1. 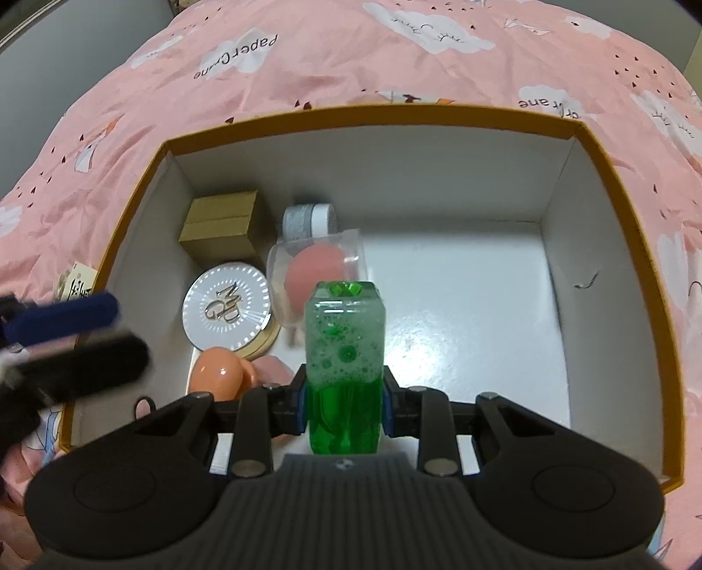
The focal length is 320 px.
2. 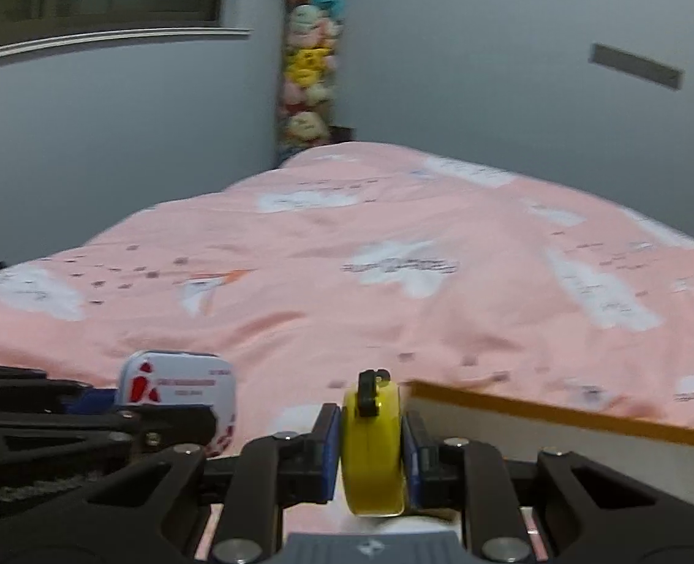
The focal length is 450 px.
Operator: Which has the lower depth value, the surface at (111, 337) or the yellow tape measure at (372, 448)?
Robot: the yellow tape measure at (372, 448)
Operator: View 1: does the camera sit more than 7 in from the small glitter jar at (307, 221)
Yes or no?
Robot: yes
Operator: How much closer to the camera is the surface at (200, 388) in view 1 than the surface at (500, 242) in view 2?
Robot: 21.3 in
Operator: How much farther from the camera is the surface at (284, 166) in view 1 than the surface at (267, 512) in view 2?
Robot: 5.9 in
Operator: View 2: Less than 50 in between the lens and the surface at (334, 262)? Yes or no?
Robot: yes
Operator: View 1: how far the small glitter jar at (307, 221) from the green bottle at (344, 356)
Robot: 5.7 in
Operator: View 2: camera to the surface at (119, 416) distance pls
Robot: 5.1 in
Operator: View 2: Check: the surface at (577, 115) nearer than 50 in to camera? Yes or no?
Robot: no
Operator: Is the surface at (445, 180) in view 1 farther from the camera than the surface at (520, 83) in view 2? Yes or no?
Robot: no
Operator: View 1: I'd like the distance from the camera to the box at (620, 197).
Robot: 5.1 in
